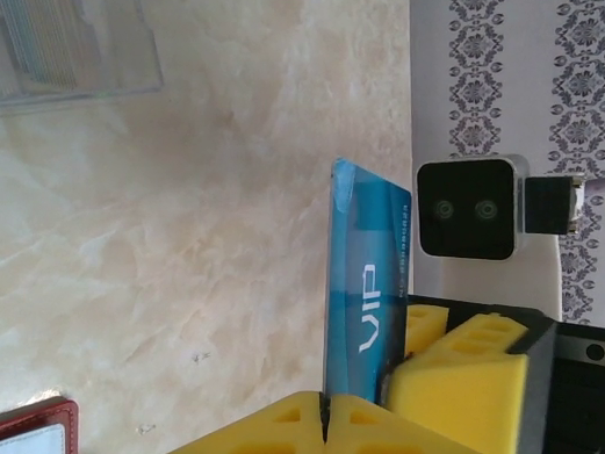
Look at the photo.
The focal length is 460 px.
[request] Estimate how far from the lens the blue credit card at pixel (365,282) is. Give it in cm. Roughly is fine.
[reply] It's about 11 centimetres away.
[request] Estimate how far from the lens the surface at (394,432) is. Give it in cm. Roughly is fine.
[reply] Roughly 7 centimetres.
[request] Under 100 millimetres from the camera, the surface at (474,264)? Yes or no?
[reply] no
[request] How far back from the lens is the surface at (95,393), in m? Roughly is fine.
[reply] Looks like 0.23 metres.
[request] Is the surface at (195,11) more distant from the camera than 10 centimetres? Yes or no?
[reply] yes
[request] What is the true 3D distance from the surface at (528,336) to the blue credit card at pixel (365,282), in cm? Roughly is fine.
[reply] Just about 6 centimetres.
